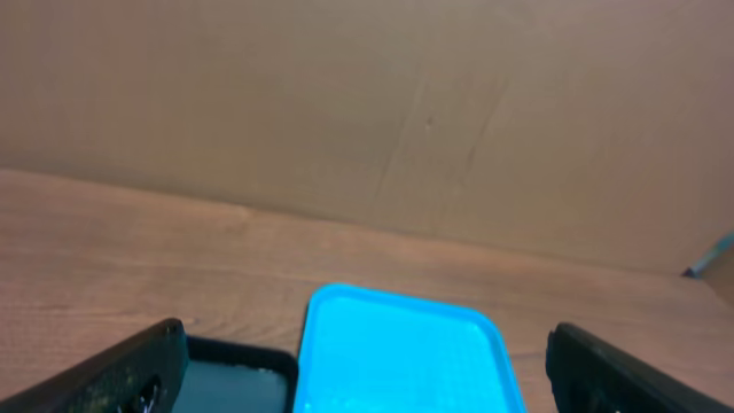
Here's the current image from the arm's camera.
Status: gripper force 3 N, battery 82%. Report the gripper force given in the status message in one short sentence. The gripper force is 3 N.
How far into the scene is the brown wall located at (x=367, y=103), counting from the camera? Roughly 0.600 m
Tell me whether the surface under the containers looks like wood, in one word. Yes
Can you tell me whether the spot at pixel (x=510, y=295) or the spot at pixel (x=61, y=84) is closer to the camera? The spot at pixel (x=61, y=84)
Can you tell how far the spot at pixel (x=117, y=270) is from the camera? Roughly 0.507 m
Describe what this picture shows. A bright blue tray and a dark container sit side by side on a wood-look surface in front of a plain brown panel, with two black gripper fingers at the bottom of the view.
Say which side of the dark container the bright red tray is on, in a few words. The tray is blue, on the right.
